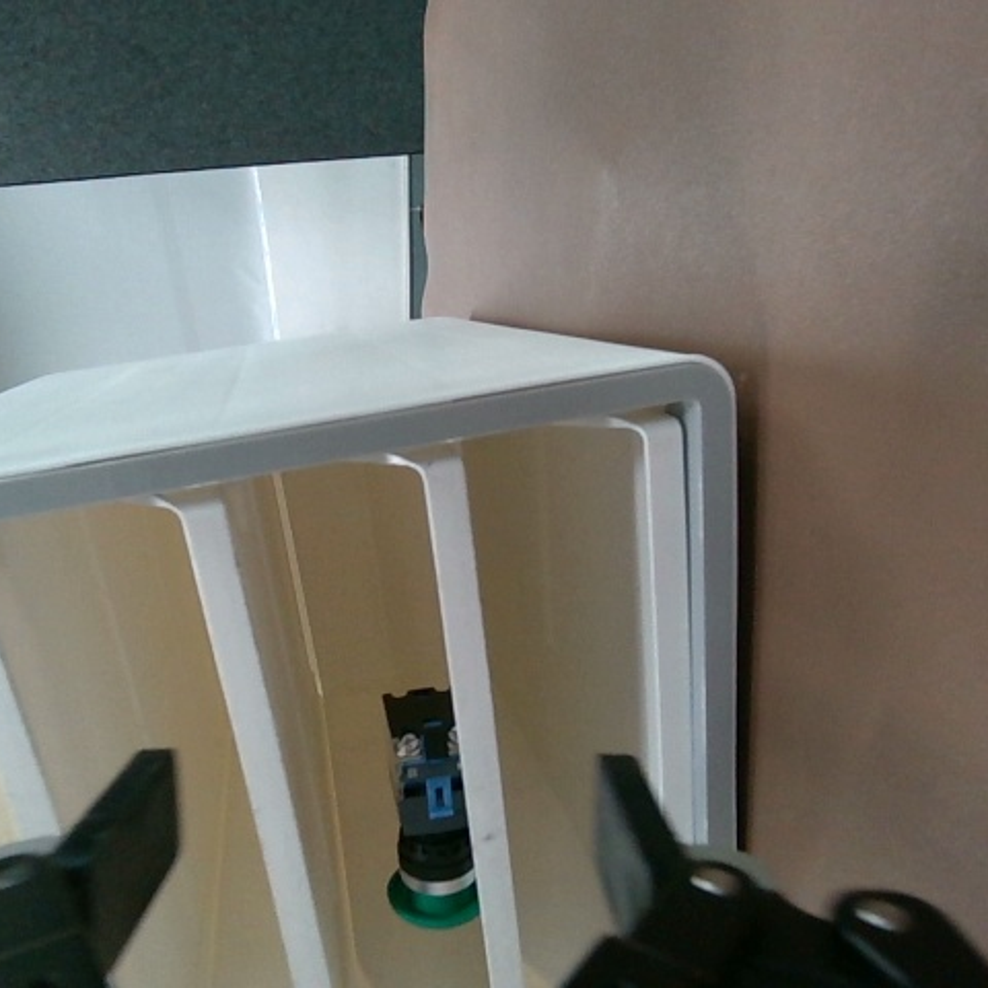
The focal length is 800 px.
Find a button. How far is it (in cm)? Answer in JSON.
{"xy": [437, 836], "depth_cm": 28.4}
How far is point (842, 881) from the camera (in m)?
0.22
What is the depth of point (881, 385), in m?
0.18
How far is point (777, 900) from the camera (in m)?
0.11
